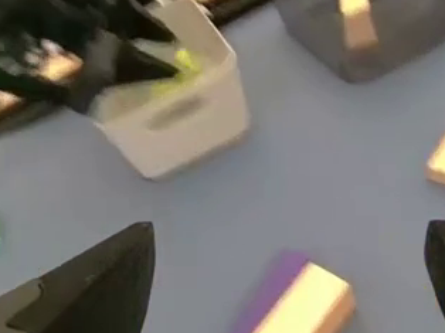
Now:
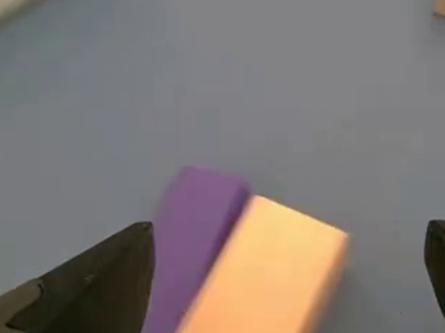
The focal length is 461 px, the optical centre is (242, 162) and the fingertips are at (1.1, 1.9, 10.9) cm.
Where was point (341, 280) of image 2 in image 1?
[350, 313]
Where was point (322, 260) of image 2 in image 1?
[335, 293]
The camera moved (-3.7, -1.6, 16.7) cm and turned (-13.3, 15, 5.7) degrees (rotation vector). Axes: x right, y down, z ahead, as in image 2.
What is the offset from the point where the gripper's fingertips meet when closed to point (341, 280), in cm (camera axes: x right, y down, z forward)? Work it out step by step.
Match in image 1: (350, 313)
Lens distortion: small
Without the rotation = (350, 313) rotated by (13.3, -15, -5.7) degrees = (233, 193)
Shift in x = 233 - 341 = -108 px
Pixels from centre = 233 - 242 = -9 px
Depth = (focal length * move right - pixels from centre * move ahead) / shift = (461 * (-3.7) - (-9) * 16.7) / (-108) = (-1705.7 - (-150.3)) / (-108) = -1555.4 / (-108) = 14.4 cm
Right of the camera = (x - centre x) * depth / focal length = (341 - 242) * 14.4 / 461 = 3.1 cm
Down from the camera = (y - centre y) * depth / focal length = (280 - 162) * 14.4 / 461 = 3.7 cm
From the fingertips = (right, down, depth) - fingertips = (3.1, 3.7, 14.4) - (1.1, 1.9, 10.9) = (2.0, 1.8, 3.5) cm
Between the fingers? no
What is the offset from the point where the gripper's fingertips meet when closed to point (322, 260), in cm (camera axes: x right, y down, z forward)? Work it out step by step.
Match in image 1: (335, 293)
Lens distortion: small
Without the rotation = (335, 293) rotated by (13.3, -15, -5.7) degrees = (218, 177)
Shift in x = 218 - 322 = -104 px
Pixels from centre = 218 - 242 = -24 px
Depth = (focal length * move right - pixels from centre * move ahead) / shift = (461 * (-3.7) - (-24) * 16.7) / (-104) = (-1705.7 - (-400.8)) / (-104) = -1304.9 / (-104) = 12.5 cm
Right of the camera = (x - centre x) * depth / focal length = (322 - 242) * 12.5 / 461 = 2.2 cm
Down from the camera = (y - centre y) * depth / focal length = (260 - 162) * 12.5 / 461 = 2.7 cm
From the fingertips = (right, down, depth) - fingertips = (2.2, 2.7, 12.5) - (1.1, 1.9, 10.9) = (1.1, 0.8, 1.6) cm
Between the fingers? maybe
